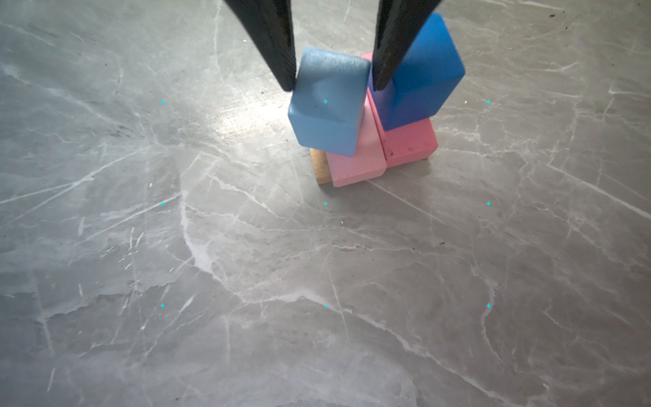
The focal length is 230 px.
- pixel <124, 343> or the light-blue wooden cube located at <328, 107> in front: the light-blue wooden cube located at <328, 107>
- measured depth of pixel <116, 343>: 13.6 cm
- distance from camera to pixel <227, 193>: 14.9 cm
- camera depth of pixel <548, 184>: 14.7 cm
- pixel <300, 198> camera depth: 14.8 cm
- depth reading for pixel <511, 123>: 15.4 cm
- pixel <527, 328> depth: 13.4 cm
